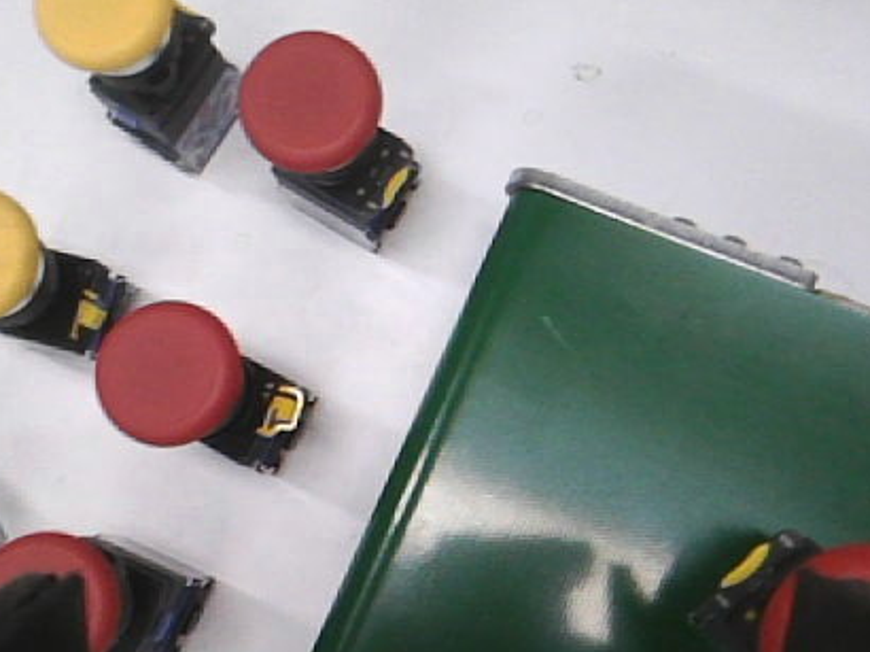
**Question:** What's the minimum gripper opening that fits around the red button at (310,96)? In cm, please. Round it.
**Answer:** 4

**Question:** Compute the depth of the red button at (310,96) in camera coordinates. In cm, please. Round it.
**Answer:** 27

